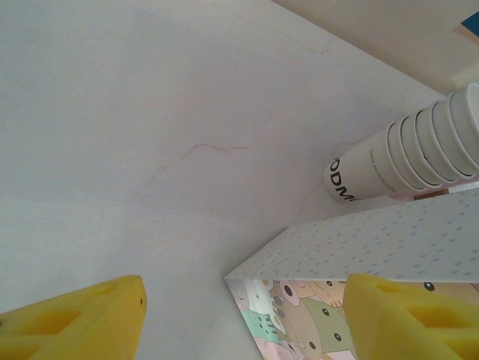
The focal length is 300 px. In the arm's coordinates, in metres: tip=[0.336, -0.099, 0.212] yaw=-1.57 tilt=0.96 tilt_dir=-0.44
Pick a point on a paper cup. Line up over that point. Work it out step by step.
Paper cup: pixel (364, 172)
Going straight down, the gripper lands at: (125, 296)
Offset right in the image ≈ 0.244 m
Offset up in the image ≈ 0.138 m
Image right, in the arm's axes = (cos(yaw), sin(yaw)) = (cos(-1.57), sin(-1.57)) = (0.001, -1.000)
Image up, in the arm's axes = (-sin(yaw), cos(yaw)) = (1.000, 0.001)
Move = offset right × image right + offset up × image up = 0.244 × (0.001, -1.000) + 0.138 × (1.000, 0.001) = (0.138, -0.244) m
New position = tip + move = (0.336, -0.099) + (0.138, -0.244) = (0.474, -0.343) m
Length of the move = √(0.138² + (-0.244)²) = 0.280 m
Lined up before the move (within 0.02 m)? 0.280 ≥ 0.02, so no
